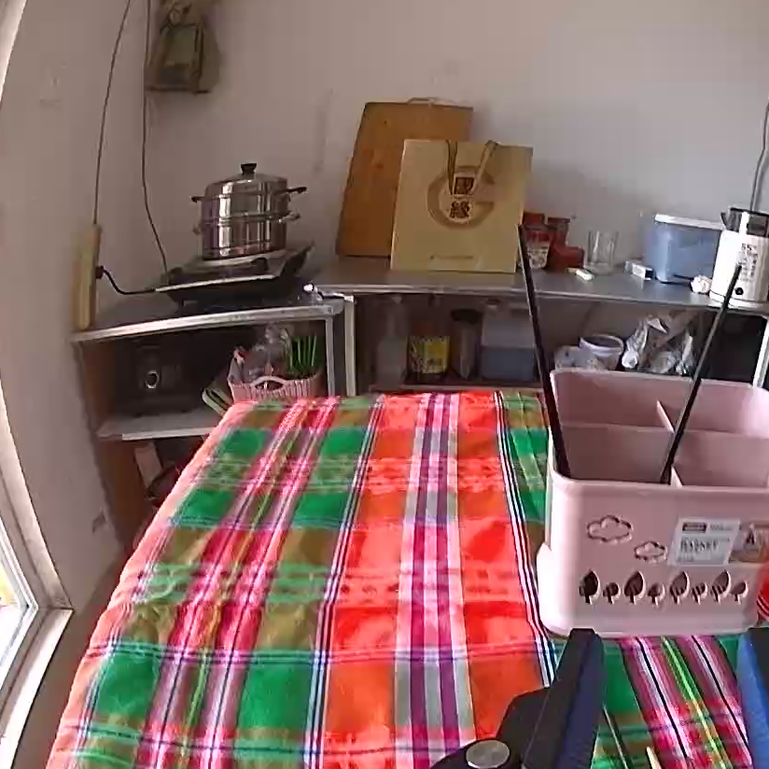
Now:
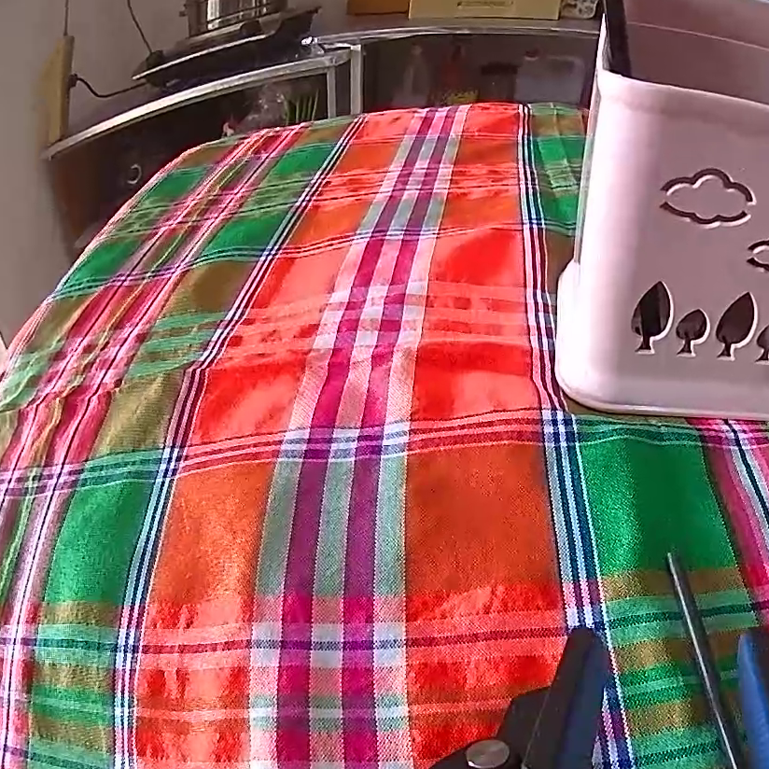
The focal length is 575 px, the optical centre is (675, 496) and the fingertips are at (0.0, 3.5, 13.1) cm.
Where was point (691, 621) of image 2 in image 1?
[617, 738]
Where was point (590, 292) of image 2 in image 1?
[556, 577]
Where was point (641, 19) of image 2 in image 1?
[569, 417]
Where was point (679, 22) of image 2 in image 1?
[591, 415]
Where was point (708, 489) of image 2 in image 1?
[626, 677]
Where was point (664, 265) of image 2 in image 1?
[591, 563]
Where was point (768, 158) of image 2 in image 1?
[637, 506]
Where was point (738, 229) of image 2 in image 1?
[627, 542]
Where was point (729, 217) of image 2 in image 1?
[621, 537]
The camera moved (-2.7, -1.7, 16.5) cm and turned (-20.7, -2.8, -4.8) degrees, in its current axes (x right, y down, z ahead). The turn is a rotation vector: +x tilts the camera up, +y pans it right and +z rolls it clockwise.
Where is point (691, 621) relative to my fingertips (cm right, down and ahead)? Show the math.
In image 1: (617, 738)
Lens distortion: too large to triangulate
Depth: about 14.9 cm
Right of the camera = (x - centre x) * depth / focal length = (691 - 675) * 14.9 / 575 = 0.4 cm
Down from the camera = (y - centre y) * depth / focal length = (621 - 496) * 14.9 / 575 = 3.2 cm
Offset = (right, down, depth) - fingertips = (0.4, 3.2, 14.9) - (0.0, 3.5, 13.1) = (0.4, -0.3, 1.8) cm
Would the fingertips close on that exact spot? no
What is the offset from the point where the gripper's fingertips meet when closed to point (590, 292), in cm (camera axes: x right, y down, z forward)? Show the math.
In image 1: (556, 577)
Lens distortion: too large to triangulate
Depth: about 16.8 cm
Right of the camera: about -2.6 cm
Down from the camera: about -6.3 cm
Offset = (right, down, depth) - fingertips = (-2.6, -6.3, 16.8) - (0.0, 3.5, 13.1) = (-2.6, -9.8, 3.7) cm
Would the fingertips close on that exact spot? no
